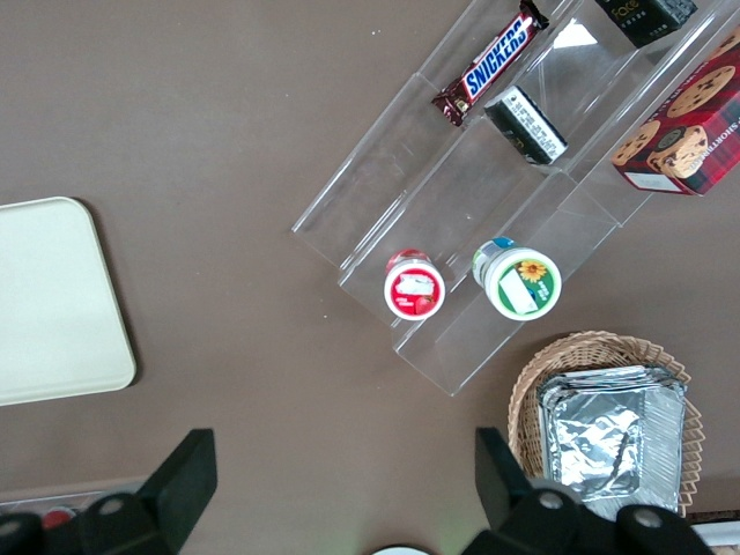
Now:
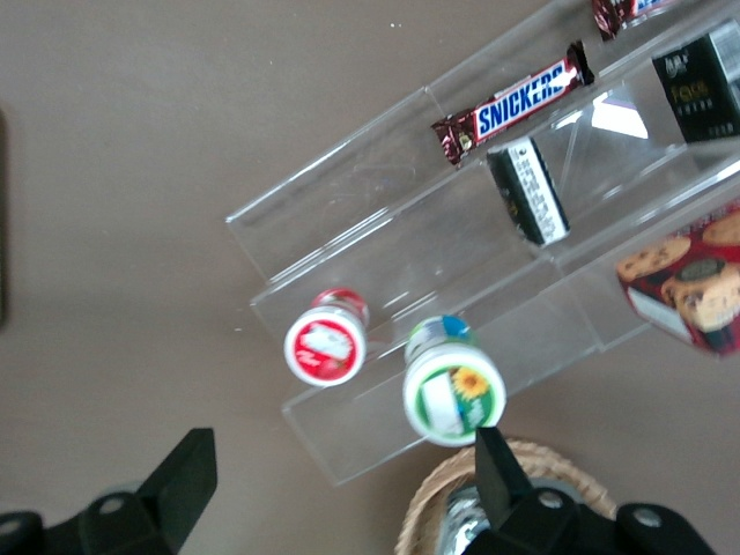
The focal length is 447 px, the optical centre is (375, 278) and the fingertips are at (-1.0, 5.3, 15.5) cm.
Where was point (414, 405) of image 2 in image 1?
[498, 298]
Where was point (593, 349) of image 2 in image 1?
[615, 227]
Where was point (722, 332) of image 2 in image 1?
[697, 175]
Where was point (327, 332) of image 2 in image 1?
[413, 278]
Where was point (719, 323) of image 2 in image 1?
[693, 170]
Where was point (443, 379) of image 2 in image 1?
[513, 272]
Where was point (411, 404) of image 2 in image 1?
[495, 299]
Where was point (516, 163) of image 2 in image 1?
[511, 108]
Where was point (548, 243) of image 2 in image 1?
[554, 160]
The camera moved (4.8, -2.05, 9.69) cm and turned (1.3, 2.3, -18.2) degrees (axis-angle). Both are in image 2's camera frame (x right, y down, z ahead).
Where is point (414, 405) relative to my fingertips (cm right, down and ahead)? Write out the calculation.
Same point in image 1: (498, 298)
Lens distortion: small
Without the rotation = (498, 298) rotated by (-1.3, -2.3, 18.2) degrees = (466, 342)
Shift in y = 342 - 405 = -63 px
Pixels from centre = 342 - 278 = 64 px
Depth = (focal length * move down - pixels from centre * move ahead) / shift = (447 * (-2.05) - 64 * 9.69) / (-63) = (-916.35 - 620.16) / (-63) = -1536.51 / (-63) = 24.4 cm
Right of the camera = (x - centre x) * depth / focal length = (414 - 375) * 24.4 / 447 = 2.1 cm
Down from the camera = (y - centre y) * depth / focal length = (405 - 278) * 24.4 / 447 = 6.9 cm
From the fingertips = (right, down, depth) - fingertips = (2.1, 6.9, 24.4) - (-1.0, 5.3, 15.5) = (3.1, 1.6, 8.9) cm
Between the fingers? no
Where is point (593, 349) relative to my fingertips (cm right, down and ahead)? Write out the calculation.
Same point in image 1: (615, 227)
Lens distortion: small
Without the rotation = (615, 227) rotated by (-1.3, -2.3, 18.2) degrees = (595, 311)
Shift in y = 311 - 349 = -38 px
Pixels from centre = 311 - 278 = 33 px
Depth = (focal length * move down - pixels from centre * move ahead) / shift = (447 * (-2.05) - 33 * 9.69) / (-38) = (-916.35 - 319.77) / (-38) = -1236.12 / (-38) = 32.5 cm
Right of the camera ≈ 16.1 cm
Down from the camera ≈ 5.3 cm
From the fingertips = (right, down, depth) - fingertips = (16.1, 5.3, 32.5) - (-1.0, 5.3, 15.5) = (17.1, 0.0, 17.0) cm
Between the fingers? no
